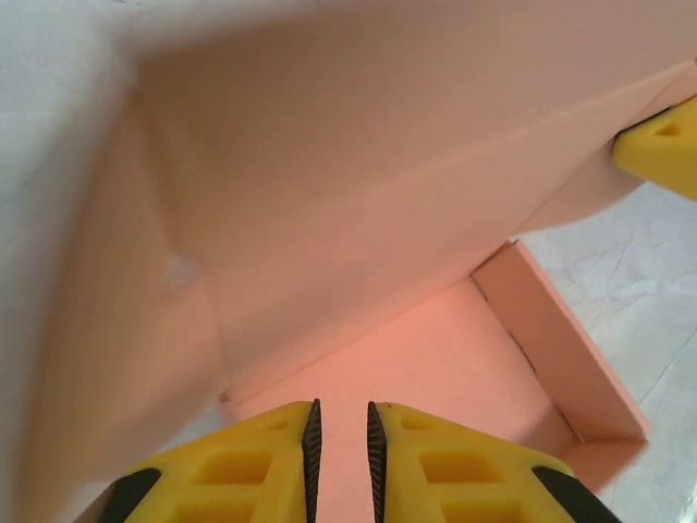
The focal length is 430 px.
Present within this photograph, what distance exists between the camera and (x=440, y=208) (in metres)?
0.117

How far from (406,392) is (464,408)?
0.105 ft

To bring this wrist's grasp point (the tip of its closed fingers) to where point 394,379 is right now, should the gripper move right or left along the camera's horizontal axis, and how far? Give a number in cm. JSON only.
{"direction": "right", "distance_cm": 2.5}

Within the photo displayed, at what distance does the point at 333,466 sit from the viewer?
18.8cm

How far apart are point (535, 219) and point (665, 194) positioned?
20.8 cm

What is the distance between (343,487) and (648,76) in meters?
0.184

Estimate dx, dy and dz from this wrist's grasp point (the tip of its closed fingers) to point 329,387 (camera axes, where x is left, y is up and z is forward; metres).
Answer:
(0.007, -0.022, 0.105)

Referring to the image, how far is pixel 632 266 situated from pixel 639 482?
0.129 meters

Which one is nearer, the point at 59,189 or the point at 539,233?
the point at 59,189

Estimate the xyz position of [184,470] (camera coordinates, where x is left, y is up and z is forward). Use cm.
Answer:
(2.3, -3.0, 6.1)

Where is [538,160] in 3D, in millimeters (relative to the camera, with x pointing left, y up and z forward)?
(-57, 30, 123)

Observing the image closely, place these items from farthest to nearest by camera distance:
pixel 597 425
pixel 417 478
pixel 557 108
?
pixel 597 425 > pixel 557 108 > pixel 417 478

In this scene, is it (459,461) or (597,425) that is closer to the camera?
(459,461)

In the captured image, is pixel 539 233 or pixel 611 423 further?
pixel 539 233

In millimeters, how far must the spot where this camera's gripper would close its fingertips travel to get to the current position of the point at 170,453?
39

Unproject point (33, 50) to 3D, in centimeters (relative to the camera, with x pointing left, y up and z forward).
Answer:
(15.2, 10.4, 20.8)

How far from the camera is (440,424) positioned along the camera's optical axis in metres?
0.076

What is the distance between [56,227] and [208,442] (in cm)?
16.3

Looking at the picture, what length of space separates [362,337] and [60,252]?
0.458ft

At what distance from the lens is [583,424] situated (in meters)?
0.217

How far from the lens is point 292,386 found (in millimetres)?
194

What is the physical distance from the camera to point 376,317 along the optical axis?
18.9 centimetres

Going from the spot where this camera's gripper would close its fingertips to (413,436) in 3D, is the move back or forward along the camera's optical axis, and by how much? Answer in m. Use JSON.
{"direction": "back", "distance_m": 0.021}

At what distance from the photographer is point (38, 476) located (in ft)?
0.506

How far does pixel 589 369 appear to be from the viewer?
200mm

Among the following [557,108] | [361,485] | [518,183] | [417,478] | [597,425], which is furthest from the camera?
[597,425]

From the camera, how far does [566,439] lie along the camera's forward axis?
0.223m
